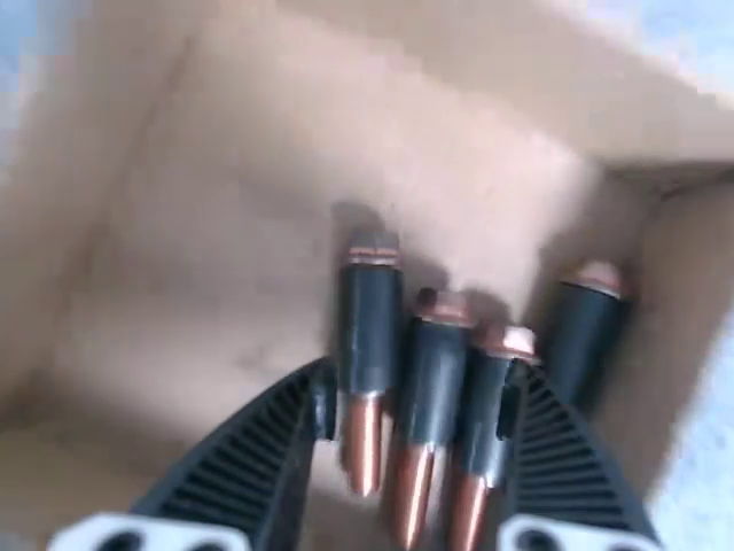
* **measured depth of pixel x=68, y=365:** 14.9 centimeters
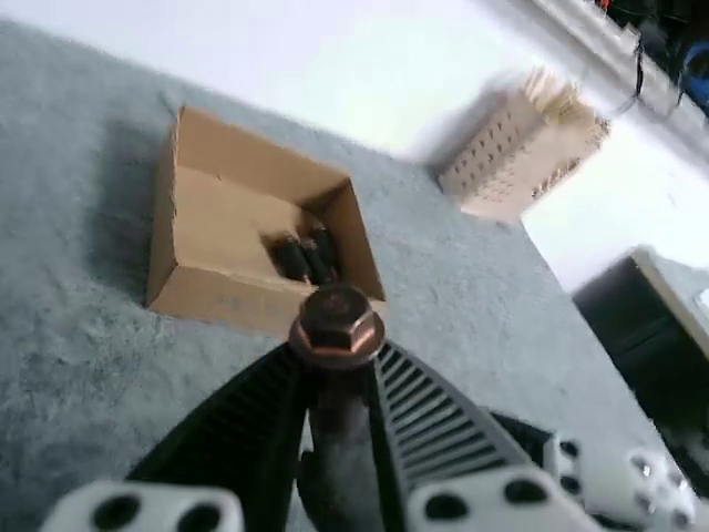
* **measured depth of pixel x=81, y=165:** 32.7 centimeters
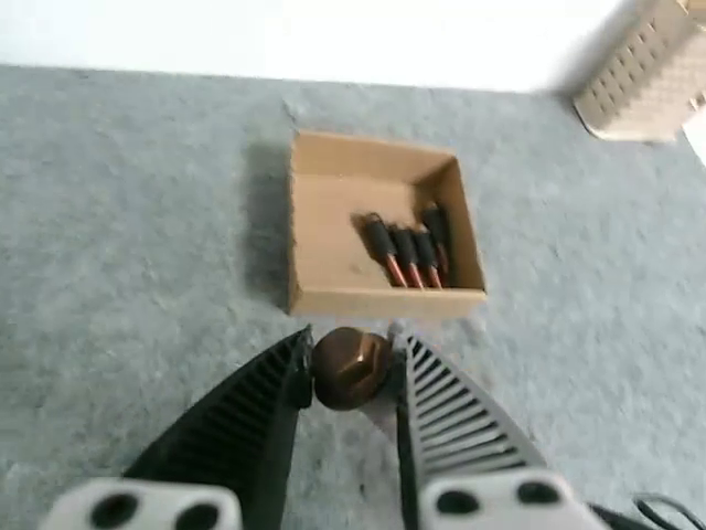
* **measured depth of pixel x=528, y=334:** 45.1 centimeters
